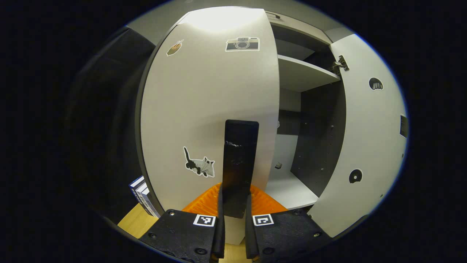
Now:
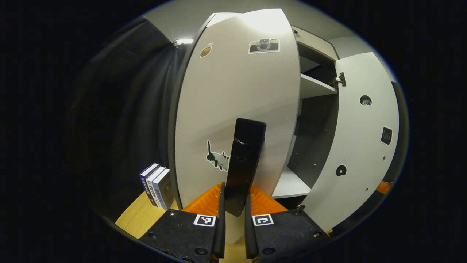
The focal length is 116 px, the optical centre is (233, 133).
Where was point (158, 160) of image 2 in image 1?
hidden
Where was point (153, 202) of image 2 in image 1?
[148, 212]
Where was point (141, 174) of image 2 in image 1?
[131, 185]
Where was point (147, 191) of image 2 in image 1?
[140, 202]
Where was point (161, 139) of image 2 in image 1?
hidden
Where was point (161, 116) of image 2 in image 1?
hidden
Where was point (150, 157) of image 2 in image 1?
hidden
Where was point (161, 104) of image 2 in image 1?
hidden
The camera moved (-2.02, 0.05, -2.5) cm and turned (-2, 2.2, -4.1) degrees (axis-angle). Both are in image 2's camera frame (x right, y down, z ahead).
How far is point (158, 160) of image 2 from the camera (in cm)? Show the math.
Match in image 1: hidden, so can't triangulate
Depth by eye ≈ 27.0 cm
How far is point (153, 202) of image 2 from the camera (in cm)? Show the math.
Match in image 1: (148, 212)
Lens distortion: too large to triangulate
Depth by eye ≈ 14.3 cm
